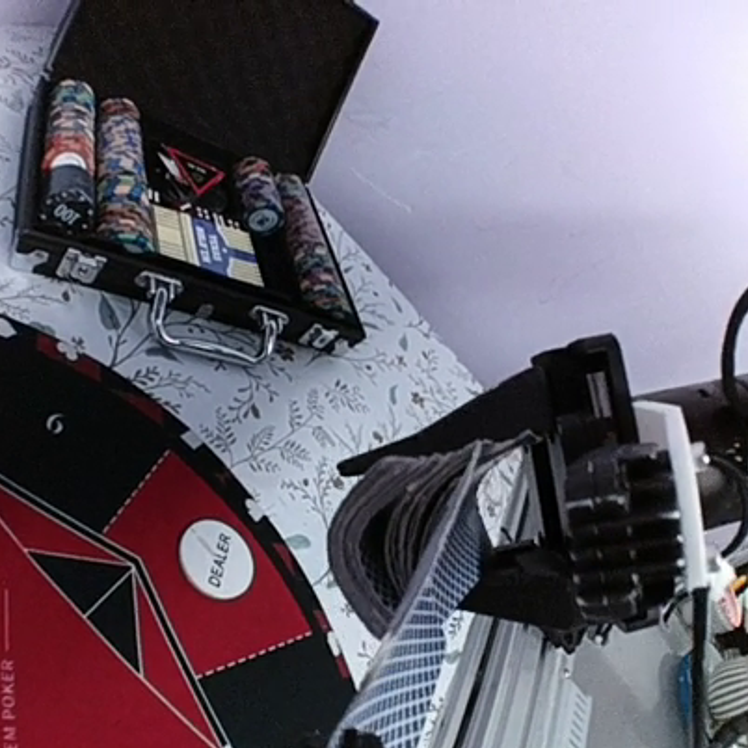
**Question:** With pixel columns counted from the left edge, is the centre column minus the white DEALER disc's column negative or positive?
**Answer:** positive

**Question:** Which direction, right or left, in the image should the white DEALER disc be carried to place it onto the deck?
**Answer:** right

**Question:** Suppose someone pokes the open black case at x=194, y=187 so it slides left in the picture; does it go toward the centre or away from the centre of the frame?
**Answer:** away from the centre

**Question:** Someone ordered these by distance from the lens, farthest first: the deck, then the white DEALER disc. Is that wrong or correct?
**Answer:** wrong

**Question:** Lowering the maximum range of a depth filter until one of the white DEALER disc or the deck is dropped, which goes first?
**Answer:** the white DEALER disc

